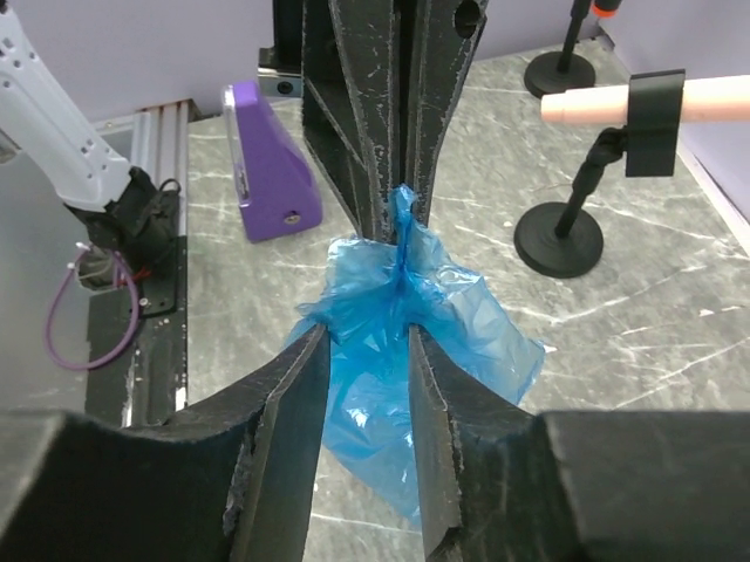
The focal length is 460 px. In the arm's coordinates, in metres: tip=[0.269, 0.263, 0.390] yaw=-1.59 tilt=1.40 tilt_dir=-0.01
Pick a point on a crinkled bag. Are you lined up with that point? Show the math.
Crinkled bag: at (383, 287)
Going straight down, the gripper lands at: (369, 346)
Offset right in the picture ≈ 0.007 m
Offset up in the picture ≈ 0.010 m
Picture right, in the arm's axes = (cos(yaw), sin(yaw)) = (cos(-1.59), sin(-1.59)) = (-0.019, -1.000)
Picture up, in the arm's axes = (-sin(yaw), cos(yaw)) = (1.000, -0.019)
Move = offset right × picture right + offset up × picture up = 0.007 × (-0.019, -1.000) + 0.010 × (1.000, -0.019) = (0.010, -0.007) m
New position = tip + move = (0.269, 0.263) + (0.010, -0.007) = (0.279, 0.256) m
Distance to move = √(0.010² + (-0.007)²) = 0.012 m
Lined up (within 0.02 m)? 0.012 < 0.02, so yes
